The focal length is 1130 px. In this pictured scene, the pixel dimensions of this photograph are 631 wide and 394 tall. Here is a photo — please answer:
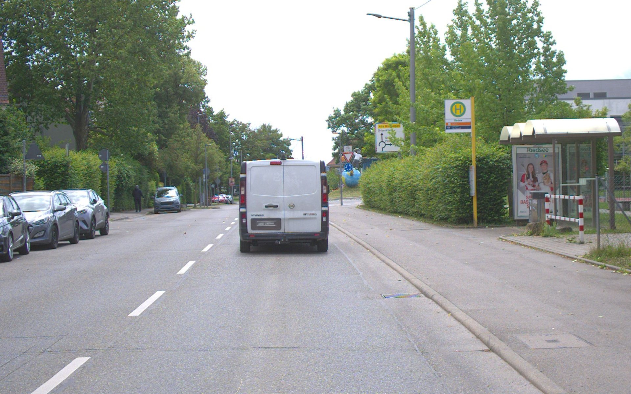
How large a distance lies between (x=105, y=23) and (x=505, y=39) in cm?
4824

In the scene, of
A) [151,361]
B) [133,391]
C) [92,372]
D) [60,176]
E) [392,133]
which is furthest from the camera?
[392,133]

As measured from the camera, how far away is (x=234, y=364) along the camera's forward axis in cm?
937

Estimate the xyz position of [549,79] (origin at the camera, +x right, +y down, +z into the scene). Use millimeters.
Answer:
(7698, -3683, 36694)

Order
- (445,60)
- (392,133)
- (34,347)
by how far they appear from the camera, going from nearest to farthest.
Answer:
(34,347) < (445,60) < (392,133)

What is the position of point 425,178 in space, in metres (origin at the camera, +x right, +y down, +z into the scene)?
(3.93, -0.52, 39.45)

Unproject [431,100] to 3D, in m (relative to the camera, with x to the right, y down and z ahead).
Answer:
(4.81, -3.76, 46.03)

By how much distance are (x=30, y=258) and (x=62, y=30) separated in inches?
2290

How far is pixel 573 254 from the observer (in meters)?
19.6

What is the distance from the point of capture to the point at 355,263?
20.5m

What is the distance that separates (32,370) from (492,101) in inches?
1083

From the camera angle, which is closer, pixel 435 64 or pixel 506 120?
pixel 506 120

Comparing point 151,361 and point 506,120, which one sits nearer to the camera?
point 151,361

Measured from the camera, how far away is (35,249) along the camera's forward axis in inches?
1029

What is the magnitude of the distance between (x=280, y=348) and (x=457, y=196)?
73.5 feet

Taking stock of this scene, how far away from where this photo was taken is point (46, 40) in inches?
3062

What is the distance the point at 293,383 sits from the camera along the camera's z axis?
850 cm

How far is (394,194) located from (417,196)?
783cm

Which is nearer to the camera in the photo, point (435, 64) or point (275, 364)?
point (275, 364)

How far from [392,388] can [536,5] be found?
29.0 metres

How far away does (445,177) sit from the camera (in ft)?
110

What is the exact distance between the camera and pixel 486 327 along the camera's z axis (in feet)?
37.0

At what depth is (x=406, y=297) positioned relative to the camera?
49.4 feet
